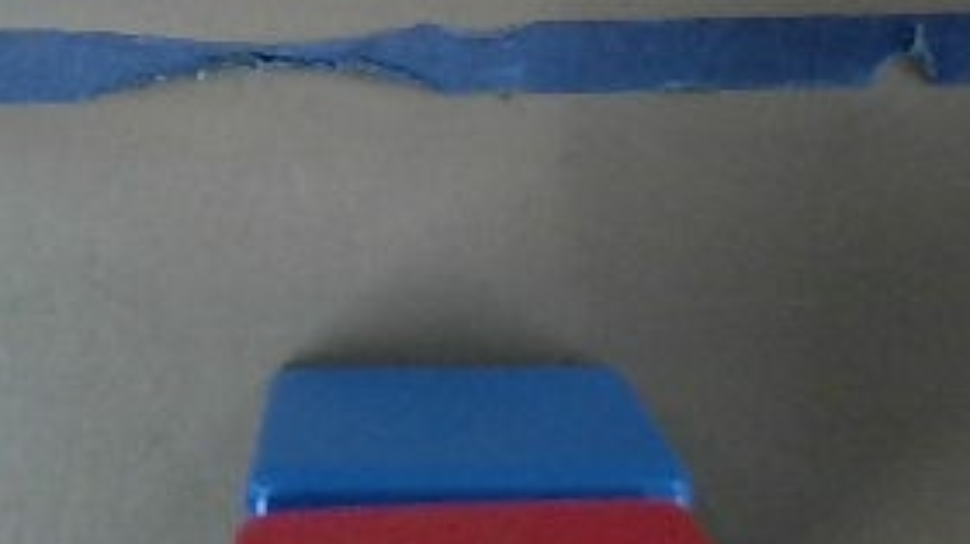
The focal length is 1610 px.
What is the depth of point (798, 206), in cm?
22.3
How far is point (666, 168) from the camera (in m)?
0.222
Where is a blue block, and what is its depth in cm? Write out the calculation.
Pixel: (348, 434)
Endpoints: (256, 442), (654, 432)
Size in pixels = sqrt((654 - 256)**2 + (442 - 432)**2) = 398 px
Real size ~ 4.8 cm
Depth = focal length * real size / size in pixels = 1610 * 4.8 / 398 = 19.4 cm
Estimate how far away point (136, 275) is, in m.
0.224
